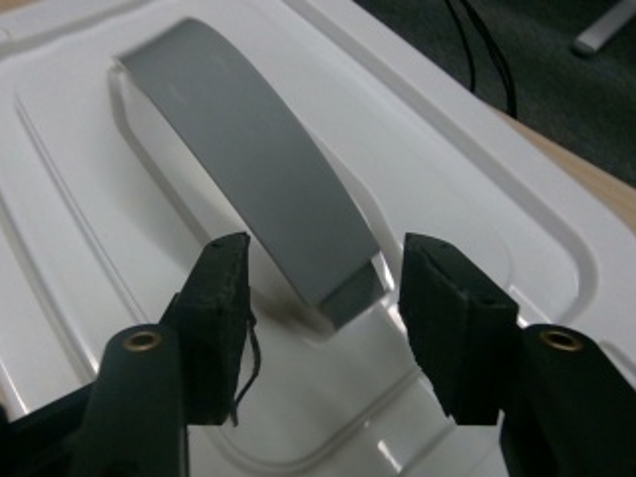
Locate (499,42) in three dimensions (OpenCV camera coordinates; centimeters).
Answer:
(57.2, -61.9, 140.0)

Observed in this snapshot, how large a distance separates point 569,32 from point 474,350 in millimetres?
1724

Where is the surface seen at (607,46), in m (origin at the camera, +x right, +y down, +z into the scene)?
(0.916, -0.610, 1.429)

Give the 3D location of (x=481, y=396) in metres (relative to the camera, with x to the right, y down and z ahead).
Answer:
(0.029, 0.028, 0.079)

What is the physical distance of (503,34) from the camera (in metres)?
1.42

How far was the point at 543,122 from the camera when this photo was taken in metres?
1.25

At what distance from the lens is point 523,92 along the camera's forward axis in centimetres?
130.0

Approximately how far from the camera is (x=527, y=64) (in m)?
1.36

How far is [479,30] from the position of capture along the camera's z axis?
1.42m

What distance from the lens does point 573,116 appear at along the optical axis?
1.27 meters

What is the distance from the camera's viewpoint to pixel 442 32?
141.0 cm

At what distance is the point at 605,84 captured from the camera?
1342 mm

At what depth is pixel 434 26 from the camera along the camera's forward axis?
1.42 m
